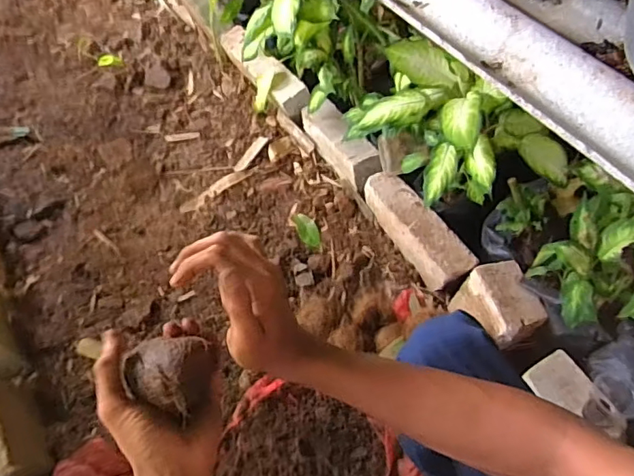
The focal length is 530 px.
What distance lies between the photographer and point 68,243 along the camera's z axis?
129.9 cm

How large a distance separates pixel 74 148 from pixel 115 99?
19.8 centimetres

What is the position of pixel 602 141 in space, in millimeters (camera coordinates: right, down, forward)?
(187, -63, 323)

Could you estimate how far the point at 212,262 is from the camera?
0.430 meters

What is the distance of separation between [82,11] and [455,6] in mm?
1707

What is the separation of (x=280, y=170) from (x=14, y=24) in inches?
43.54

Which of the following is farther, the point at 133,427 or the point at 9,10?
the point at 9,10

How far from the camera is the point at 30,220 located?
1342 millimetres

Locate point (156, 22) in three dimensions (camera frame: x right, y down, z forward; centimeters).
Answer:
(-49.2, -67.4, 170.0)

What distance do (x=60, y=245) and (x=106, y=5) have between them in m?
0.924

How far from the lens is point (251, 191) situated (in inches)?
51.66

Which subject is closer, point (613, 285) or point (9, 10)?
point (613, 285)

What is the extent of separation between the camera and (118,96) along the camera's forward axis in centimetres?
157.7

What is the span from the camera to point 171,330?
0.478m

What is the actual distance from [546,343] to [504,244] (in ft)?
0.688

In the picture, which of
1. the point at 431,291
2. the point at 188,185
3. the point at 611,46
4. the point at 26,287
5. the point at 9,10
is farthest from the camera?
the point at 9,10

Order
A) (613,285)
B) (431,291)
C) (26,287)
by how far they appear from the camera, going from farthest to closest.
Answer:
(26,287) > (431,291) > (613,285)

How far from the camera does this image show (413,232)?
1.035 m

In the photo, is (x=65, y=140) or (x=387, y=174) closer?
(x=387, y=174)

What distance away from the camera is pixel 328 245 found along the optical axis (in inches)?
46.62

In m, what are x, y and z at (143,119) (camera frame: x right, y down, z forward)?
(-0.476, -0.331, 1.531)

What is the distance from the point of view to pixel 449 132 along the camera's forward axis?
0.826 m

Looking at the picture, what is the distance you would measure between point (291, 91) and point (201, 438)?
3.235ft
